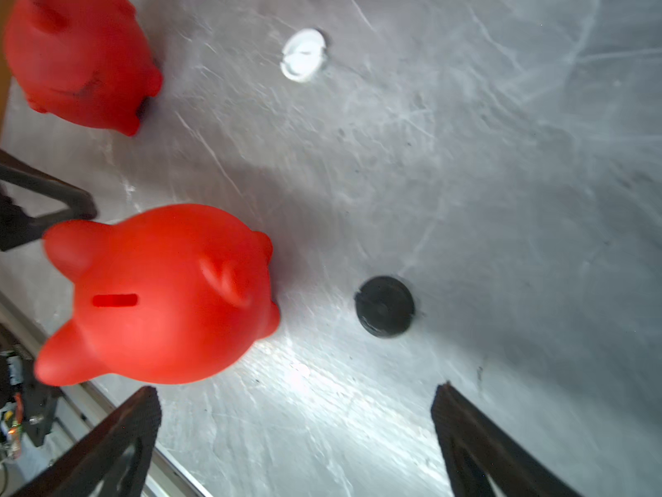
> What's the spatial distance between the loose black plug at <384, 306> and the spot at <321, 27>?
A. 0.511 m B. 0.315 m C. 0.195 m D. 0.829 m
C
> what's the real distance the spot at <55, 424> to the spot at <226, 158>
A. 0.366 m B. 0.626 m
A
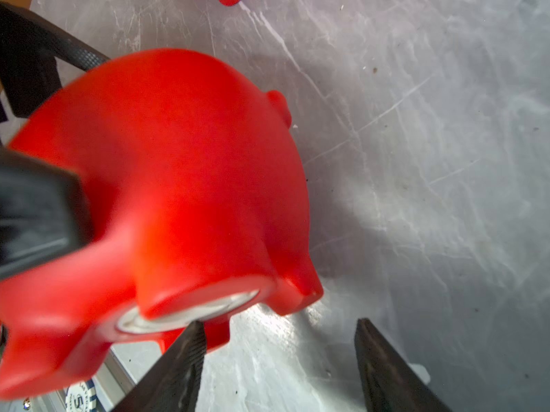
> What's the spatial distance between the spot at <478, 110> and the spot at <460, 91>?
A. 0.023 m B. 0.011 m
B
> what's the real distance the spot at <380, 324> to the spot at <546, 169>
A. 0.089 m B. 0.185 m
A
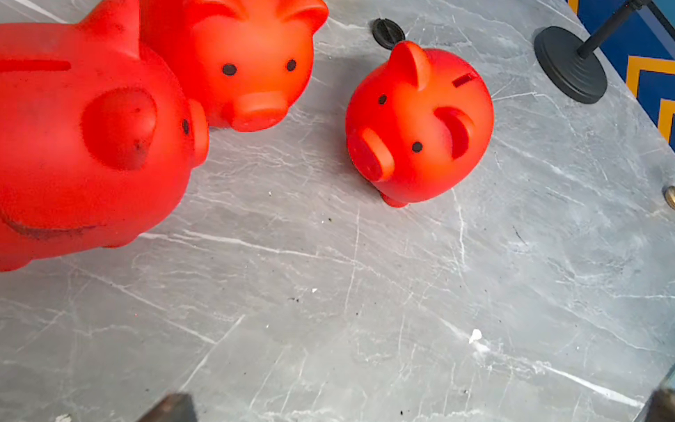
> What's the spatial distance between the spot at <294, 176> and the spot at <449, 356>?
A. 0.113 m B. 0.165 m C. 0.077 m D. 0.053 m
B
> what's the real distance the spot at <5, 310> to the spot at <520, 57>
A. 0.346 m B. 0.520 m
B
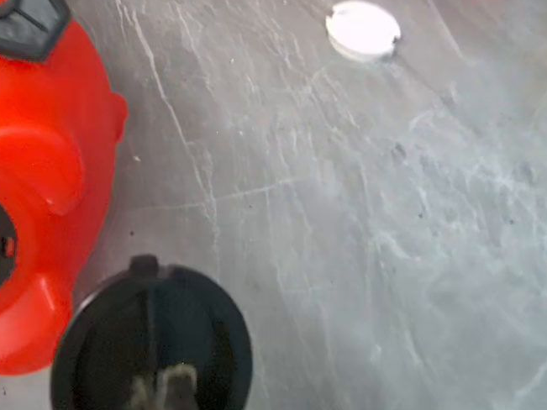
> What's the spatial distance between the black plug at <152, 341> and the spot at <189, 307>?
0.009 m
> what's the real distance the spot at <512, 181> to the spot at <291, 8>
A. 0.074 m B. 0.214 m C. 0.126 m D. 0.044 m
C
